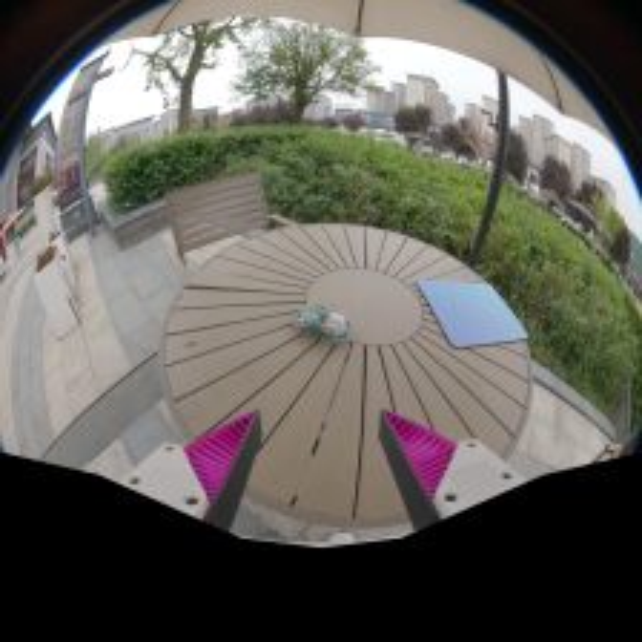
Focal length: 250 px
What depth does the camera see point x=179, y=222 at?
About 2.9 feet.
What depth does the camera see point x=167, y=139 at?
About 6.7 feet.
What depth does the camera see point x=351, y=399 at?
About 1.1 feet.
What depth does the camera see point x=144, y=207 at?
About 7.4 feet.
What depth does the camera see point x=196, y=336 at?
About 1.3 feet.
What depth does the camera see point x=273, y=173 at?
About 7.2 feet.
